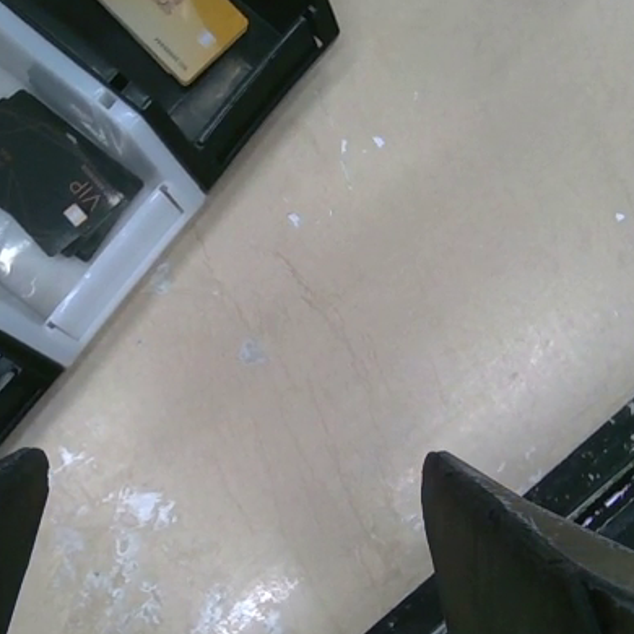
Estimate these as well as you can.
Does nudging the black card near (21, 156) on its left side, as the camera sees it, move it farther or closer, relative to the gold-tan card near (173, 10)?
closer
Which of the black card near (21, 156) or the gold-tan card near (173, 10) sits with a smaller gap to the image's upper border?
the gold-tan card
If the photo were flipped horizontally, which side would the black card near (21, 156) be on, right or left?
right
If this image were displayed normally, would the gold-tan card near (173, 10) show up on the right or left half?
left
